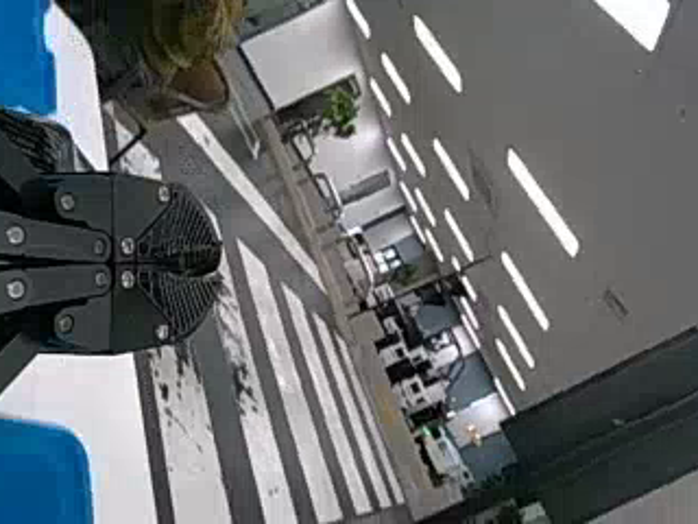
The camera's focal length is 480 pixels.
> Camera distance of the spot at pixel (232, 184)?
15.4 ft.
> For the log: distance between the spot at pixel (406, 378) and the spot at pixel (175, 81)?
27.1 ft.
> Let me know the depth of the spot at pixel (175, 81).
6.1 ft.
